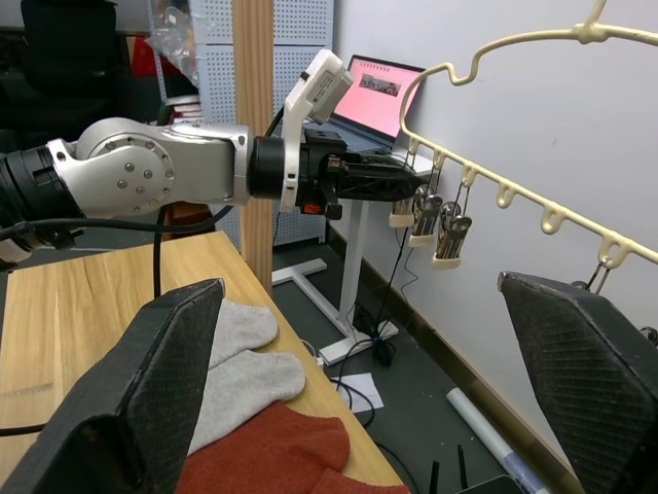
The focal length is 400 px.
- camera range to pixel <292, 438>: 34.2cm
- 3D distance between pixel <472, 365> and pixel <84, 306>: 98.0cm
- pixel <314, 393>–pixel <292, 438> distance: 5.6cm
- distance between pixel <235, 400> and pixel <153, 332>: 32.9cm
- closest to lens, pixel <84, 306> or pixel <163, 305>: pixel <163, 305>
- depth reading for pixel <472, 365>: 112.0cm
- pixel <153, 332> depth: 7.2cm
